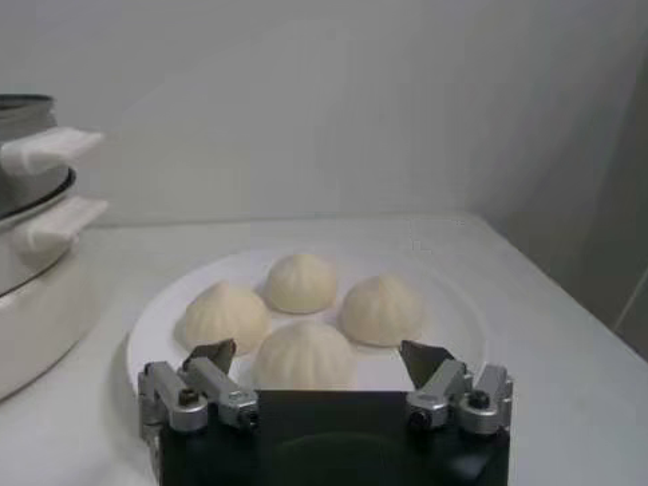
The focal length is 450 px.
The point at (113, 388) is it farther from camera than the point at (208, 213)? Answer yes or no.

No

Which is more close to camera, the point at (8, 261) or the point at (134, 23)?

The point at (8, 261)

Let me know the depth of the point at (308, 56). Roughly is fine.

About 61cm

